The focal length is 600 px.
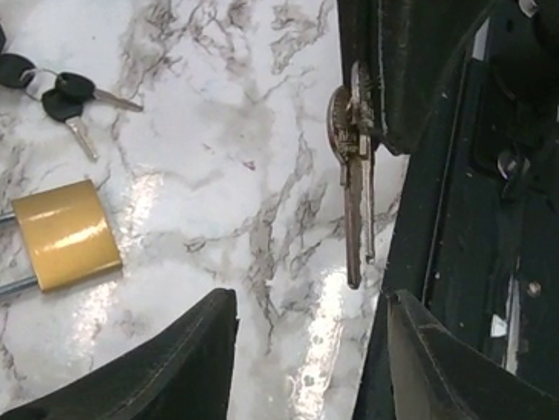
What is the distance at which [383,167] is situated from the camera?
0.43 metres

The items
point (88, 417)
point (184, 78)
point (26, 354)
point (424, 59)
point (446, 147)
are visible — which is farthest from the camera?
point (446, 147)

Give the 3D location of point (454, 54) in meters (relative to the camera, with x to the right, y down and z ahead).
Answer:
(0.044, -0.039, 0.148)

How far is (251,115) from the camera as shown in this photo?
16.77 inches

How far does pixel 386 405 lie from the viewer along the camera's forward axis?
14.38 inches

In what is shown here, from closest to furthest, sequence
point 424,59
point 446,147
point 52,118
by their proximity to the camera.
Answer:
1. point 424,59
2. point 52,118
3. point 446,147

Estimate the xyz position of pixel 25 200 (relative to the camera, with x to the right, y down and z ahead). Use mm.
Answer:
(-142, -5, 350)

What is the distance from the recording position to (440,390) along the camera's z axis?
0.08m

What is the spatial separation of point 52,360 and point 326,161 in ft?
0.70

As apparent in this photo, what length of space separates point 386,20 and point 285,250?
0.886 feet

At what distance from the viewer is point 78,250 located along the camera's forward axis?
0.34m

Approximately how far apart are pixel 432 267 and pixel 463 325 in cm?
4.5

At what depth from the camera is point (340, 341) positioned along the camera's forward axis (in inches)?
14.69

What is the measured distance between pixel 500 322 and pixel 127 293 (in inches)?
9.73

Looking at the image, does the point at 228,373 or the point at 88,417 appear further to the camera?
the point at 228,373

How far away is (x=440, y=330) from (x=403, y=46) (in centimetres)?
6.1

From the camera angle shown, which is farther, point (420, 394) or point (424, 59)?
point (424, 59)

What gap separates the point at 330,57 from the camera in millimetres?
464

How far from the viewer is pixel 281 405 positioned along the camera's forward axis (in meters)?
0.35

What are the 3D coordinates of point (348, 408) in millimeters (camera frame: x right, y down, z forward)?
(42, 120, 357)

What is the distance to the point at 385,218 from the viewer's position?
1.370 ft

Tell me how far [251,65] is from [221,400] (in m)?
0.34
